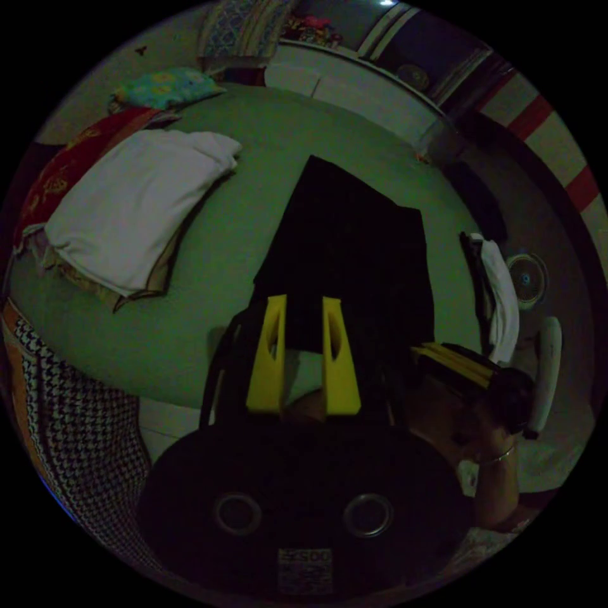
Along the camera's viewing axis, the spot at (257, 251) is 24 centimetres out.
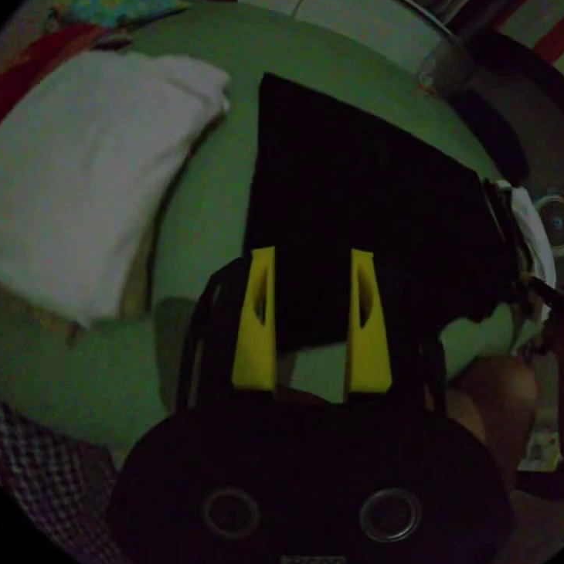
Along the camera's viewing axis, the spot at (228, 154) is 21 centimetres out.
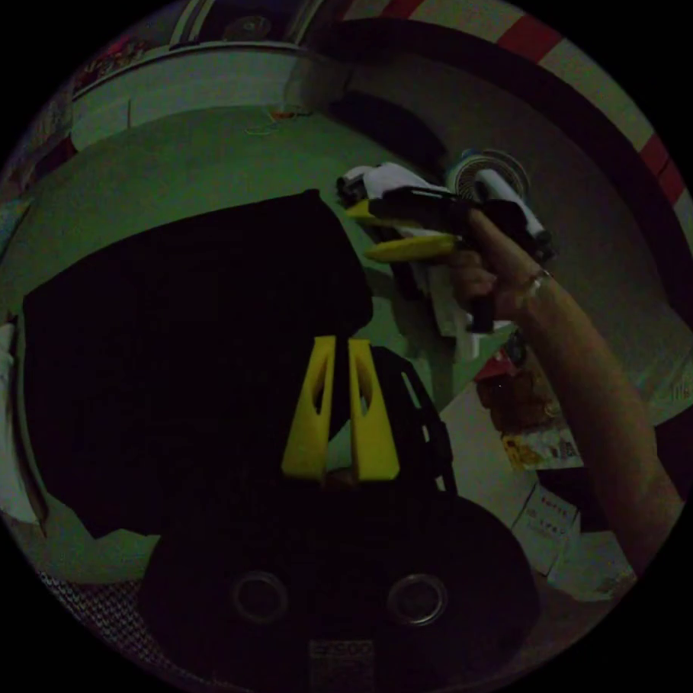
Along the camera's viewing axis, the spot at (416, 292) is 36 centimetres out.
